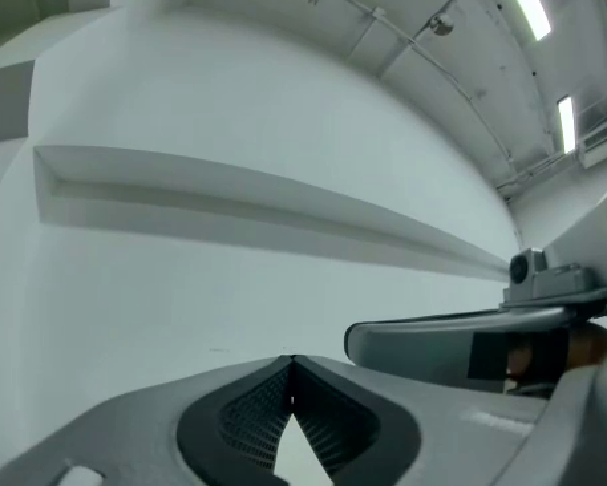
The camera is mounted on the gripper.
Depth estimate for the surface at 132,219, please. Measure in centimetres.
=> 44.8 centimetres
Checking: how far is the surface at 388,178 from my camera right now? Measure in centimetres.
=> 77.7 centimetres
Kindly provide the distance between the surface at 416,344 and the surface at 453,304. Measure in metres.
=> 1.219 metres
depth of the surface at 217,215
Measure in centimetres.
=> 56.2 centimetres
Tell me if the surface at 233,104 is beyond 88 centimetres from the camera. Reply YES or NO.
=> NO
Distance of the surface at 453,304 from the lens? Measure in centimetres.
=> 94.6 centimetres
